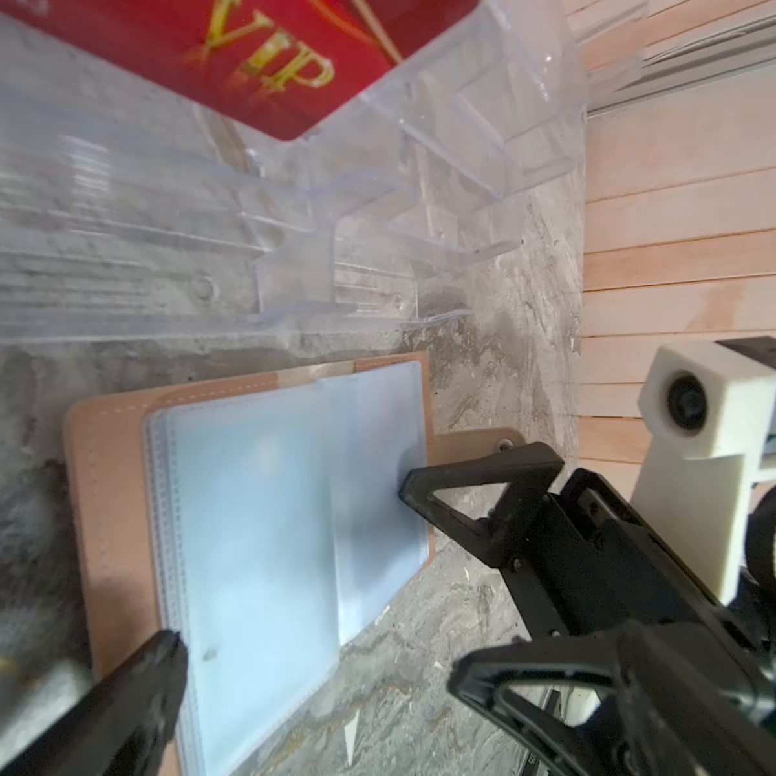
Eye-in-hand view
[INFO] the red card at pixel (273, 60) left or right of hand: Left.
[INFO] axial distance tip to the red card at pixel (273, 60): 3.7 cm.
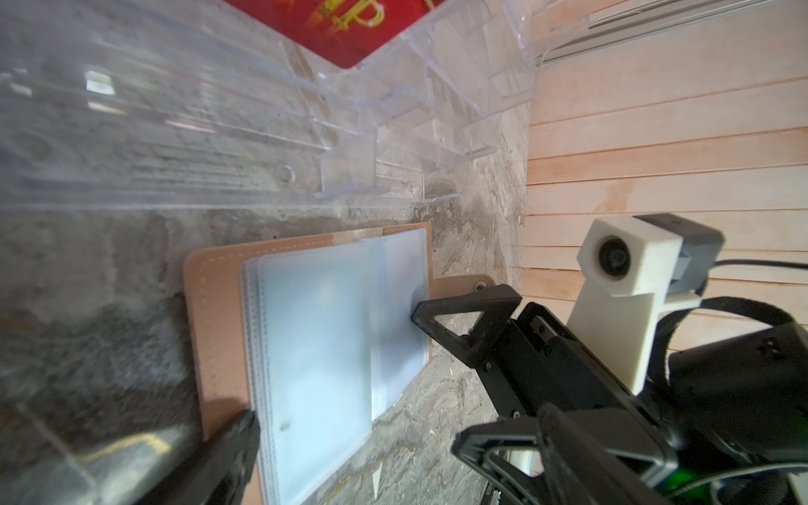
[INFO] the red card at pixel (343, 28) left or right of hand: Left.
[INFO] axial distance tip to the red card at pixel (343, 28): 3.7 cm.
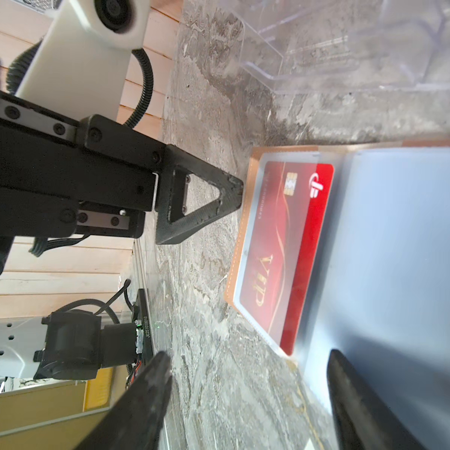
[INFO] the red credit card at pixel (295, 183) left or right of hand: Right.
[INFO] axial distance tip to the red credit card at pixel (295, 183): 6.4 cm.
